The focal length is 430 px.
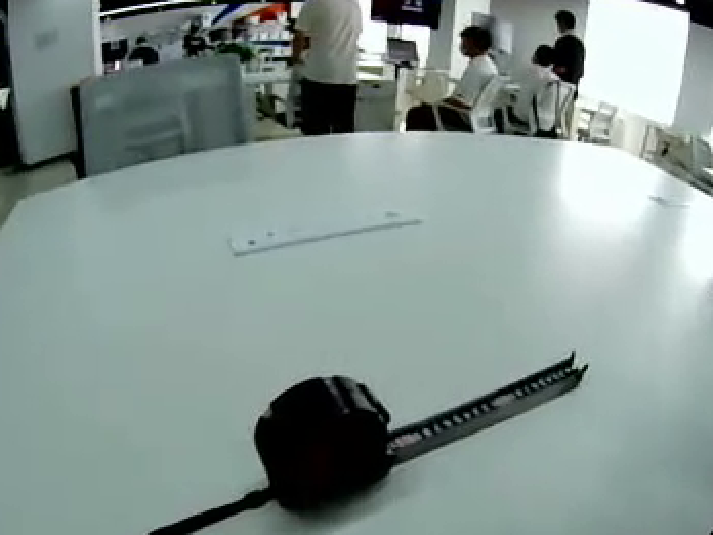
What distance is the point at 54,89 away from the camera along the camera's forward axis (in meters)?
3.912

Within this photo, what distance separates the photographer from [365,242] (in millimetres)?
576

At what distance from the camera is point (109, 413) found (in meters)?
0.320

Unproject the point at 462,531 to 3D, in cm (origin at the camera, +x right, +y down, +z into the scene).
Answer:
(6.9, 17.1, 24.1)

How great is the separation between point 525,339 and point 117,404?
1.296 feet

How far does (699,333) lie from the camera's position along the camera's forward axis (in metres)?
0.441

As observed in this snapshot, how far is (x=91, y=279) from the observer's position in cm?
50.4

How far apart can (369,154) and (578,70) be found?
3.794 m

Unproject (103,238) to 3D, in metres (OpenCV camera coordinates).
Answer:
(-0.396, -0.061, 0.605)

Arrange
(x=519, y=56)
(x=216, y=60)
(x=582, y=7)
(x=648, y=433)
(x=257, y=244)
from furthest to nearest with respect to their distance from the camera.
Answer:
(x=519, y=56) > (x=582, y=7) > (x=216, y=60) > (x=257, y=244) > (x=648, y=433)

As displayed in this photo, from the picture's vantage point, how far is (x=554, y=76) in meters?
3.405

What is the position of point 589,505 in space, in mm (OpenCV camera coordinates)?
(173, 168, 251)

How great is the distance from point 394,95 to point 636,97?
2.835 m

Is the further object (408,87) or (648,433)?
(408,87)

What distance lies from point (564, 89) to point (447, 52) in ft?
7.890

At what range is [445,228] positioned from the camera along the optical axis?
24.61 inches

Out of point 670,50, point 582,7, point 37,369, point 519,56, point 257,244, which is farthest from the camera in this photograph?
point 519,56

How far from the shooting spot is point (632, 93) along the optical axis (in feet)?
13.439

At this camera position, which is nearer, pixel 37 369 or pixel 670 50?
pixel 37 369

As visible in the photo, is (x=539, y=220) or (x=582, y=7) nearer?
(x=539, y=220)

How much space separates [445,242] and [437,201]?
0.150m

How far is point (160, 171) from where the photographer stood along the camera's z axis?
0.891 metres

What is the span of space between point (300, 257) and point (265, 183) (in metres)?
0.293
